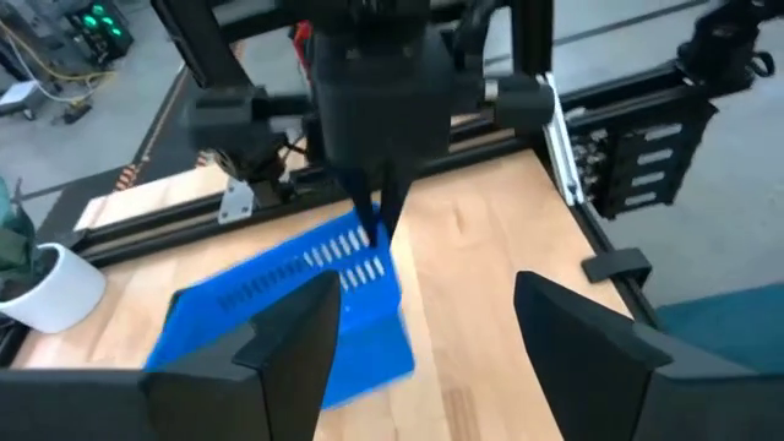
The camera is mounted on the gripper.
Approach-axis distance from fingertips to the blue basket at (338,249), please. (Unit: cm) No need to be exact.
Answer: 15cm
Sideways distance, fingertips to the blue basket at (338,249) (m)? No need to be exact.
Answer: left: 0.05m
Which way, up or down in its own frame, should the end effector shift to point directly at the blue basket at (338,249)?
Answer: down
